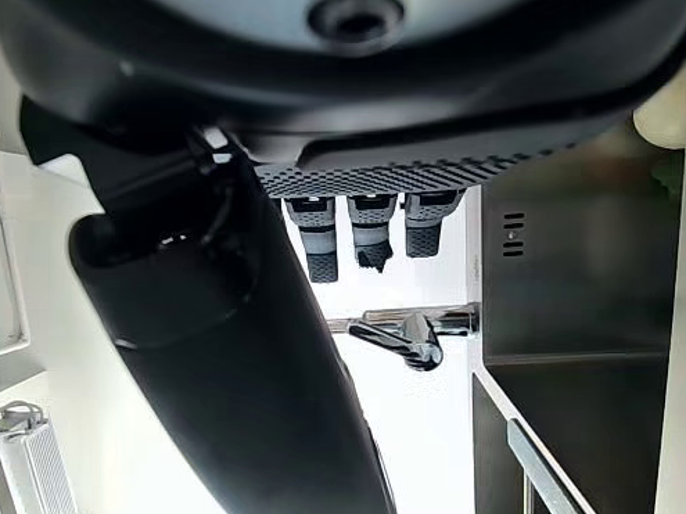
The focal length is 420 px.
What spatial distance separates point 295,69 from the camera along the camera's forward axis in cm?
4.8

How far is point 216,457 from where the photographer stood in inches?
2.64

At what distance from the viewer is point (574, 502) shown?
0.235 meters

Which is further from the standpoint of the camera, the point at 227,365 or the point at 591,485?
the point at 591,485

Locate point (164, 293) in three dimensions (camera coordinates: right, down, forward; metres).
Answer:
(-0.026, 0.005, 0.059)

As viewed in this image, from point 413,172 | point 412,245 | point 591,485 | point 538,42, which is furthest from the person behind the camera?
point 591,485

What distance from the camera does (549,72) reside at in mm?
51

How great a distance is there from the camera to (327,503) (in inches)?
2.75

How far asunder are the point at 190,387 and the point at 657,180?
0.481m

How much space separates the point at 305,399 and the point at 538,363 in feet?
1.395

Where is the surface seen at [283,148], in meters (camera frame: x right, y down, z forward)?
(-0.008, -0.015, 0.059)

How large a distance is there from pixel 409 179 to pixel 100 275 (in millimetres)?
56

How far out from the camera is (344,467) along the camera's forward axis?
0.069 meters

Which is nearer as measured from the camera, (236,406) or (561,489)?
(236,406)

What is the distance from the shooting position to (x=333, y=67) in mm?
48

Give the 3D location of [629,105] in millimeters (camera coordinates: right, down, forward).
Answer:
(37, -19, 59)

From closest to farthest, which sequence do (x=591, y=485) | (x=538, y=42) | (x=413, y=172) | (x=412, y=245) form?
(x=538, y=42), (x=413, y=172), (x=412, y=245), (x=591, y=485)

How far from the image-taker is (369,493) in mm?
74

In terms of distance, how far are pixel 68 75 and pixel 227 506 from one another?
7.2 centimetres

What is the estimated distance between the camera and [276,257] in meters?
0.066

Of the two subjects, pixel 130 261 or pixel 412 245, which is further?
pixel 412 245

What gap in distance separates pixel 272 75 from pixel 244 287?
29 millimetres

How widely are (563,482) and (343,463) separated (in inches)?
9.85
